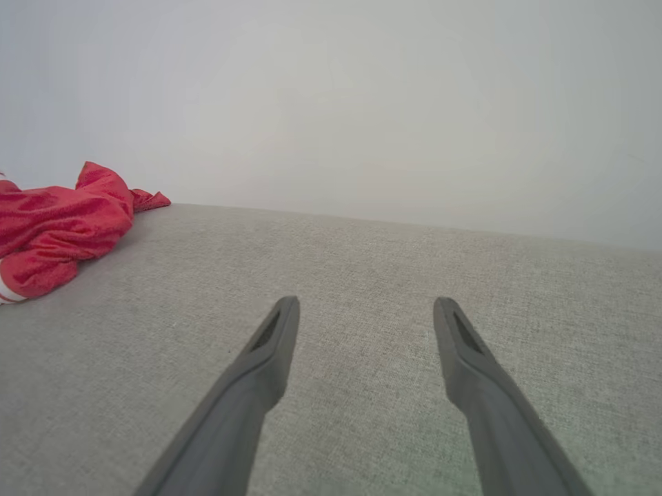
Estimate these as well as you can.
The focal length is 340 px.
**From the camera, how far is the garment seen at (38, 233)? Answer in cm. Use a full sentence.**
The garment seen at (38, 233) appears at a camera distance of 30.5 cm.

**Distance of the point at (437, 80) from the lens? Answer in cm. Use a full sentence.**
The point at (437, 80) sits 38.8 cm from the camera.

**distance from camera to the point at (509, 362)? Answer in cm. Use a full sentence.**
From the viewpoint of this photo, the point at (509, 362) is 15.5 cm away.

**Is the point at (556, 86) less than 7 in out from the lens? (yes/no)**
no

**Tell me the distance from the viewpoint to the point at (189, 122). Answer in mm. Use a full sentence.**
The z-distance from the camera to the point at (189, 122) is 621 mm.

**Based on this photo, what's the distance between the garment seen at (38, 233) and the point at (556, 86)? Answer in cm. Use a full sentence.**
From the garment seen at (38, 233) to the point at (556, 86) it is 50.9 cm.

